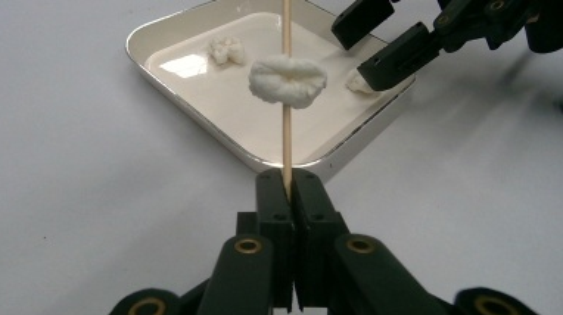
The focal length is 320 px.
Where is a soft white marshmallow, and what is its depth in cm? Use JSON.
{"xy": [286, 78], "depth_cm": 9.1}
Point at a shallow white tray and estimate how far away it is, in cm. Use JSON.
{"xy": [347, 117], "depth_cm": 20.0}
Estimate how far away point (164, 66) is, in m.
0.212
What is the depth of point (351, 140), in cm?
16.6
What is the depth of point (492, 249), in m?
0.156
